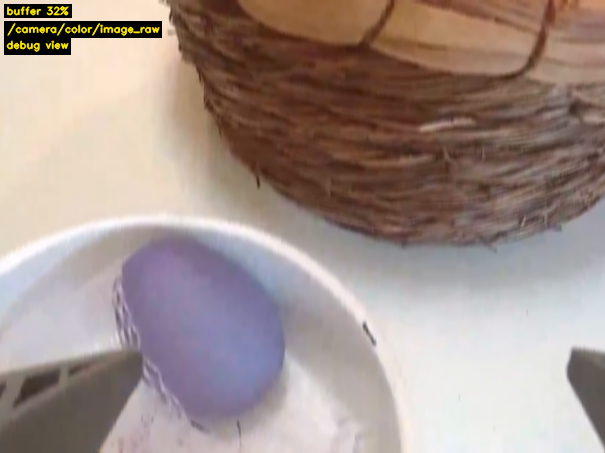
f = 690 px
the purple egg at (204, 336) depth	0.18 meters
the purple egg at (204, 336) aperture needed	0.04 meters
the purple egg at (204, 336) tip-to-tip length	0.05 meters
